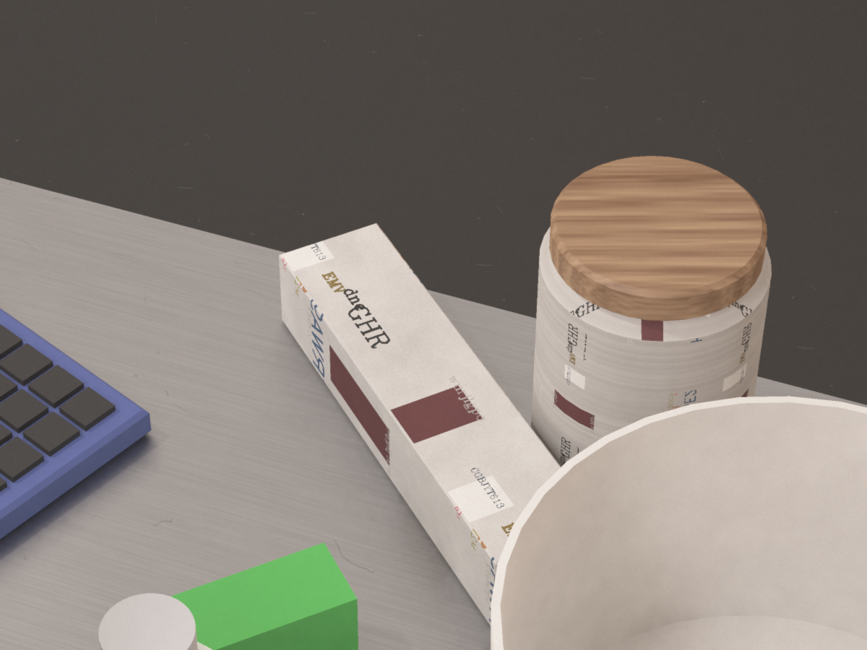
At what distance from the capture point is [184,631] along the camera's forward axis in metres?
0.729

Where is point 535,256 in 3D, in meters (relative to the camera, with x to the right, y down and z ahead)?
(0.103, -0.069, 2.379)

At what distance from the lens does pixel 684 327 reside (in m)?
0.854

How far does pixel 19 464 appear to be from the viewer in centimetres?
92.6

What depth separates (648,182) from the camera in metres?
0.887

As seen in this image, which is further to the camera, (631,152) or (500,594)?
(631,152)

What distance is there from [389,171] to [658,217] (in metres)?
1.613

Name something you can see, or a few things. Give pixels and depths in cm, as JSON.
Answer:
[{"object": "jar", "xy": [646, 298], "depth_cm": 84.4}]

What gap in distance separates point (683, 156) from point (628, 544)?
168.5 centimetres

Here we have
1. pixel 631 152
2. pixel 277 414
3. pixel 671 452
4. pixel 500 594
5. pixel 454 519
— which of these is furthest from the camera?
pixel 631 152

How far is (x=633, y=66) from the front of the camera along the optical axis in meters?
2.611

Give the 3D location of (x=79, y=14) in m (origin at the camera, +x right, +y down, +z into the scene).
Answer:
(-0.403, -0.353, 2.677)

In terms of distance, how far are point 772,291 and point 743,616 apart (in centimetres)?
147.8

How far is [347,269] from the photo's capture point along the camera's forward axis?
0.978 meters

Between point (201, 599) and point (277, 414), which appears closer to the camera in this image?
point (201, 599)

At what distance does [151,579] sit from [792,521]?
0.246m

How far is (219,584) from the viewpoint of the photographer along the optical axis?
0.851 m

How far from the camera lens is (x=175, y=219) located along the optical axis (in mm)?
2417
